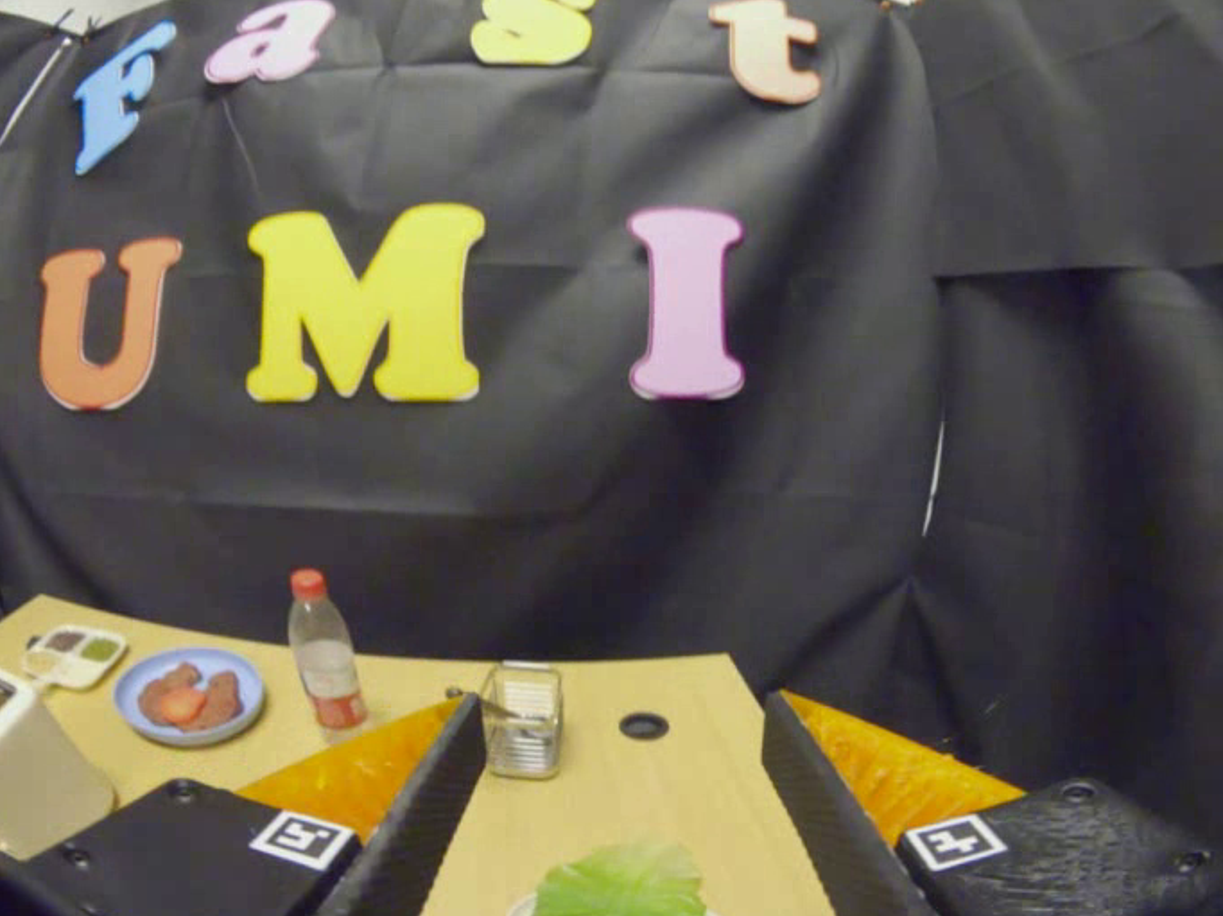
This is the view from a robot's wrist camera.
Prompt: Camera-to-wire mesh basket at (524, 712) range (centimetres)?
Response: 49.2cm

